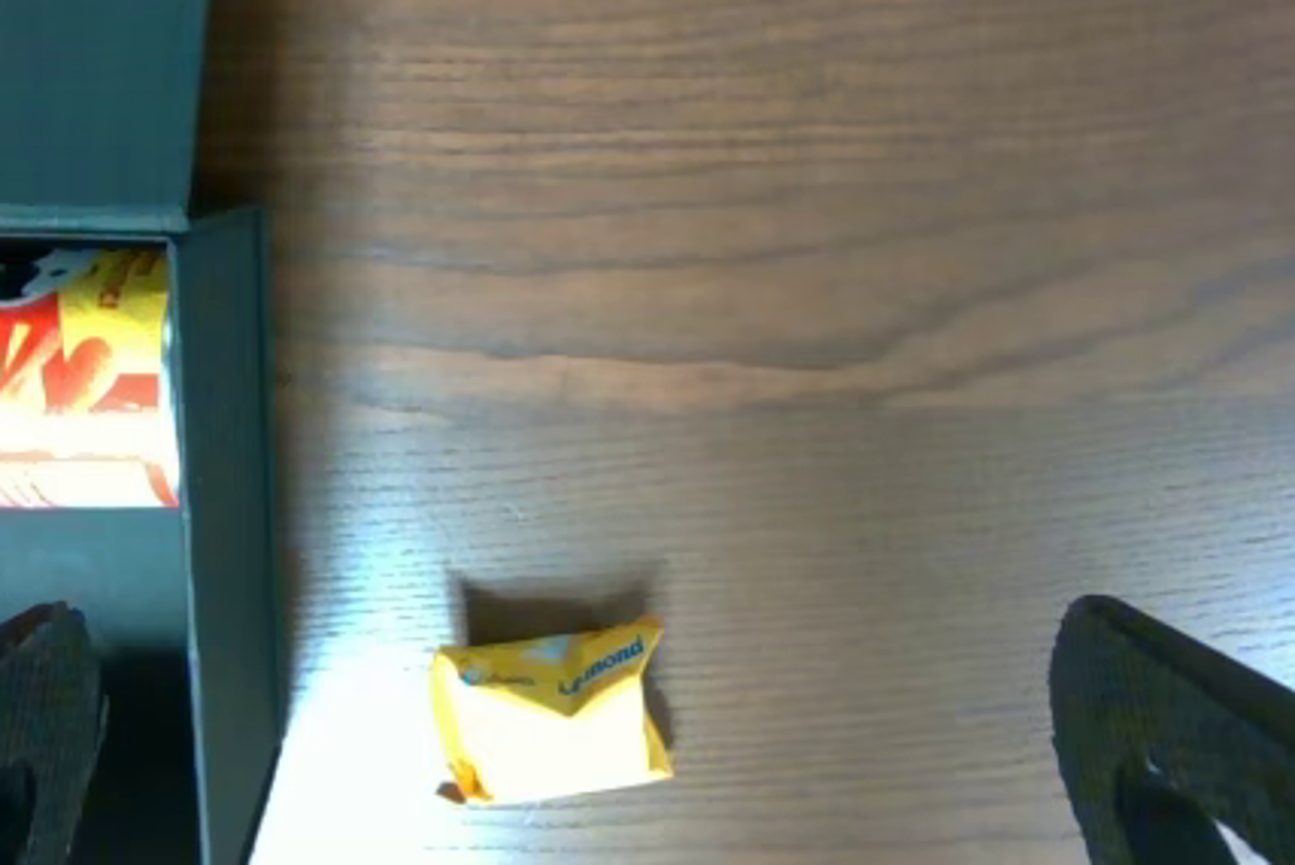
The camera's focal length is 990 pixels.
Tell me how wide the yellow Apollo cake packet at (544, 717) is. Measure in m.
Answer: 0.063 metres
Find the distance between the yellow Apollo cake packet at (544, 717) and the camera. Measure in m.
Answer: 0.293 metres
